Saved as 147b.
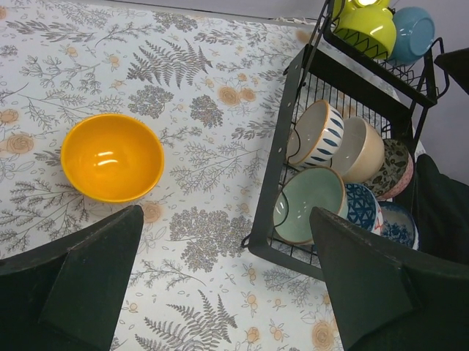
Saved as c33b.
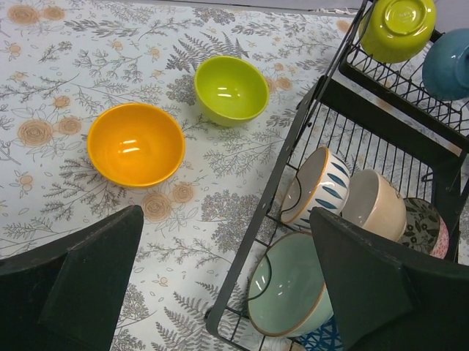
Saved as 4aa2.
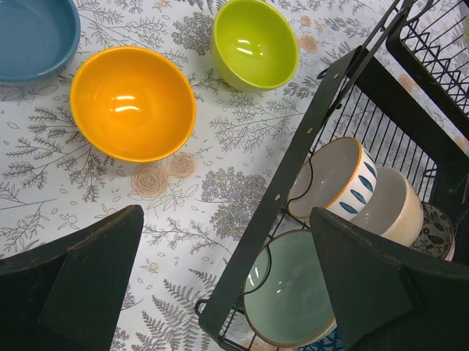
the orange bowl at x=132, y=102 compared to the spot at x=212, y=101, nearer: orange bowl at x=132, y=102
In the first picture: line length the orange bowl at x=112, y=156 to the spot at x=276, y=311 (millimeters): 306
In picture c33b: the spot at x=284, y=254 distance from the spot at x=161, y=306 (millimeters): 159
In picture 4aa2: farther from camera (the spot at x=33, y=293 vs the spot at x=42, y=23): spot at x=42, y=23
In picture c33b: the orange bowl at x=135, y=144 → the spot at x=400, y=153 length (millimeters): 473
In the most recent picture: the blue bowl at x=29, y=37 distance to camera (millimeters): 278
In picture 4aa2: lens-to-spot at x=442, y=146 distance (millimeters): 463
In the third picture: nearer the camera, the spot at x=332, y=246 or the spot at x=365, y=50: spot at x=332, y=246
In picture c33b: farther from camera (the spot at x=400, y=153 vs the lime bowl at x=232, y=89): spot at x=400, y=153
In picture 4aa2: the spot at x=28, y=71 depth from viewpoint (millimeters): 275
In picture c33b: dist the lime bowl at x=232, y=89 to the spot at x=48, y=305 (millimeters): 416
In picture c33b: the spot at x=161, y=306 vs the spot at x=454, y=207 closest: spot at x=161, y=306
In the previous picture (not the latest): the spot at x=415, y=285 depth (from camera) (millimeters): 66
